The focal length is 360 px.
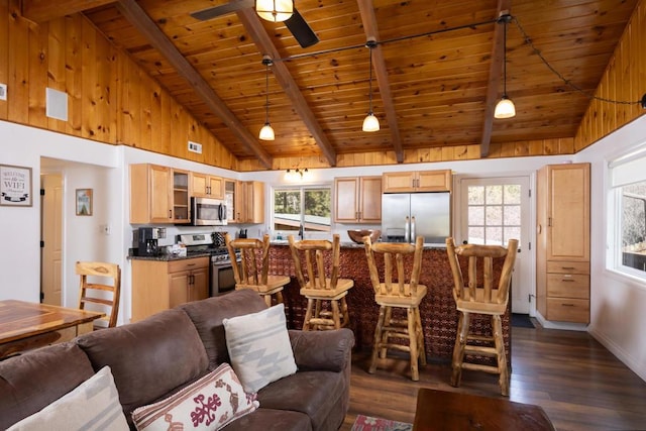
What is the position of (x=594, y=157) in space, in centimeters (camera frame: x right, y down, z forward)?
(315, -67, 421)

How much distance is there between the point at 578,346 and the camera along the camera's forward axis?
3801 mm

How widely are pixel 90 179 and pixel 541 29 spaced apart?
5364mm

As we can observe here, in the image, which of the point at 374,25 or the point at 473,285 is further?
the point at 374,25

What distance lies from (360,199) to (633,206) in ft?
10.8

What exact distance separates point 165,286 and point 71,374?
10.5 feet

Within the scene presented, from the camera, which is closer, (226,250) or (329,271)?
(329,271)

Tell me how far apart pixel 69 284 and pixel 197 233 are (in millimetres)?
1756

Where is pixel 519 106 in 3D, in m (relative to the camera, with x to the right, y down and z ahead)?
(2.45, -1.36, 4.52)

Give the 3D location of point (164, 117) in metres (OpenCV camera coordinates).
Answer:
(-2.22, -1.37, 5.06)

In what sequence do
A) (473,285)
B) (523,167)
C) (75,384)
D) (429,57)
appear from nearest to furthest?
(75,384)
(473,285)
(429,57)
(523,167)

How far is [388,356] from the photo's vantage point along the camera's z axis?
3467 mm

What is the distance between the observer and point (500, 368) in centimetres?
274

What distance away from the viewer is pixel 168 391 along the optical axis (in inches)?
64.4

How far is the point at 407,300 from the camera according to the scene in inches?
113

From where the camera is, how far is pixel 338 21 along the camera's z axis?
3.75 m

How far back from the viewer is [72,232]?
188 inches

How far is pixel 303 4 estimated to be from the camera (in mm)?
3592

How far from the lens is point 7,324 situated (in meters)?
1.94

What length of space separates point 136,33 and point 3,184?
217cm

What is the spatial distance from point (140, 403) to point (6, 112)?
131 inches

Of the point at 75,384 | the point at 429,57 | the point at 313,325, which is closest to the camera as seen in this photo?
the point at 75,384

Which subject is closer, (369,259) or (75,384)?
(75,384)
